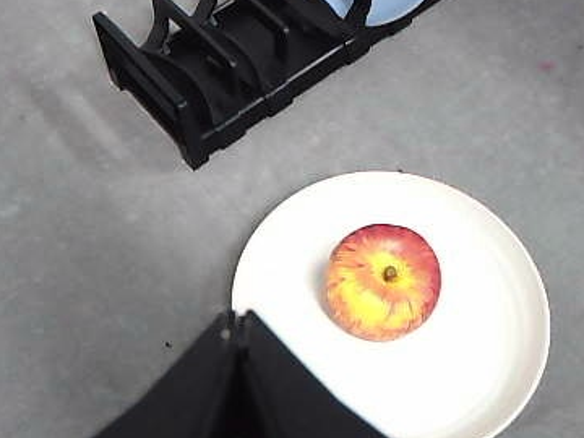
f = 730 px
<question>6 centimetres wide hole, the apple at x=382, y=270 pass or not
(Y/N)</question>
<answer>N</answer>
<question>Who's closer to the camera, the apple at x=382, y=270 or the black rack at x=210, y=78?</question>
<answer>The apple</answer>
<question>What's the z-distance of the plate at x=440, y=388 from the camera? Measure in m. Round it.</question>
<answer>Approx. 0.46 metres</answer>
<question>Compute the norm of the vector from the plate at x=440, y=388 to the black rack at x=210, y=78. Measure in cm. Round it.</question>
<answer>Approx. 29 centimetres</answer>
